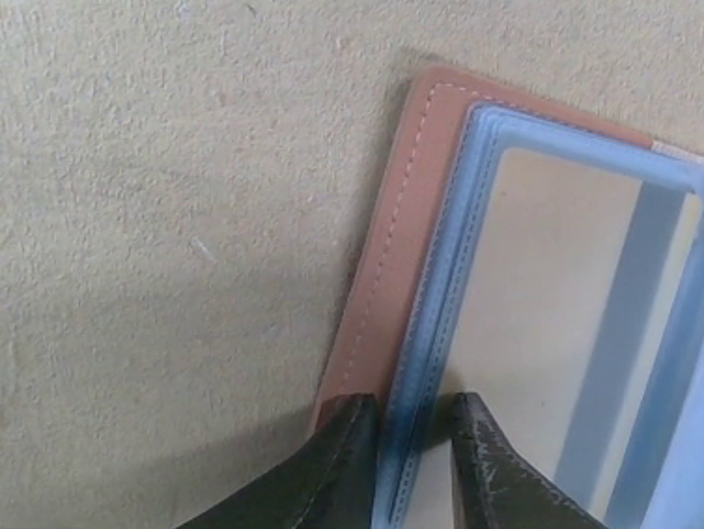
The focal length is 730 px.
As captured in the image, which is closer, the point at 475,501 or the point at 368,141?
the point at 475,501

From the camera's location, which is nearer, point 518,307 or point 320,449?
point 320,449

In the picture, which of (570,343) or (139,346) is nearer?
(139,346)

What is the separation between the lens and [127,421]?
0.463 ft

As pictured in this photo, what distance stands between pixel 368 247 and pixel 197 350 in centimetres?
3.8

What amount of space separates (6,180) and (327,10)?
0.060 metres

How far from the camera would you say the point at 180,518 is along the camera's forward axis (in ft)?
0.490

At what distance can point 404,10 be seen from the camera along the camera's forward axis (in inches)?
5.34

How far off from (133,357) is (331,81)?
6.2 cm

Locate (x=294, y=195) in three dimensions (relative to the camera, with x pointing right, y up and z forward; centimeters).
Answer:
(-1.0, 1.3, 13.9)

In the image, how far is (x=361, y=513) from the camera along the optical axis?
114 mm

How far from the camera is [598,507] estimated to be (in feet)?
0.574

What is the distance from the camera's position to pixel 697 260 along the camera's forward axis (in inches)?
6.43

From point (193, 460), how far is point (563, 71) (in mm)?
108

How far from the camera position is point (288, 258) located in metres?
0.142

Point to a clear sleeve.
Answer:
[576,318]

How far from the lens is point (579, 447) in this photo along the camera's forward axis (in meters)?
0.168

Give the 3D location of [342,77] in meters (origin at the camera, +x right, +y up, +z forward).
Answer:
(-0.001, 0.034, 0.136)
